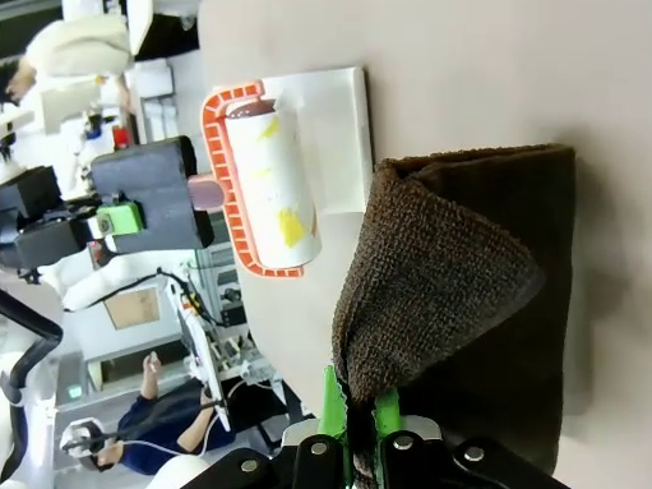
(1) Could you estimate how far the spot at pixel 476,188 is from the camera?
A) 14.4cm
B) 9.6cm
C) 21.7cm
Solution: A
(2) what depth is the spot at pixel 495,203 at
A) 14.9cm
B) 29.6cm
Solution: A
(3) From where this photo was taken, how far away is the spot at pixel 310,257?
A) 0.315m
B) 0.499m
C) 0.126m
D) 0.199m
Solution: A
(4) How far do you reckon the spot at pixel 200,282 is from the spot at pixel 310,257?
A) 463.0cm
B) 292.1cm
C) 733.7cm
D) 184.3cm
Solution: D
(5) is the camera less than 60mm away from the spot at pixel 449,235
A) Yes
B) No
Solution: B
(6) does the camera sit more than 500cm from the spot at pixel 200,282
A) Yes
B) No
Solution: B
